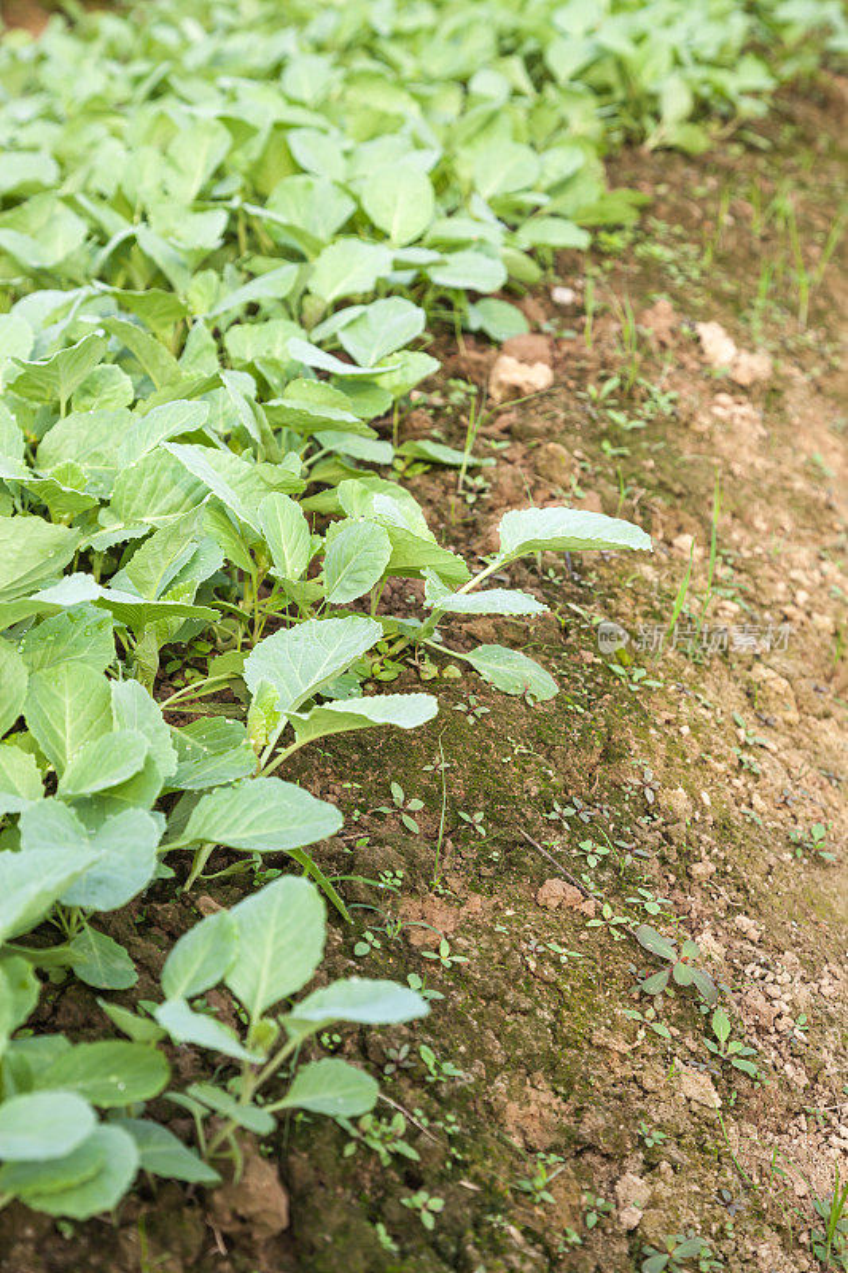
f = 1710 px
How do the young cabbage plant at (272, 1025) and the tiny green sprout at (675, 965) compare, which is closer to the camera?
the young cabbage plant
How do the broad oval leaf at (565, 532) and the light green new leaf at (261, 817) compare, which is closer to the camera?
the light green new leaf
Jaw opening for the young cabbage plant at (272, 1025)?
10.6 centimeters
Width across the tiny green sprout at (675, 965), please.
2.9 centimeters
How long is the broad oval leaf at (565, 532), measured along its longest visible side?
6.7 centimeters
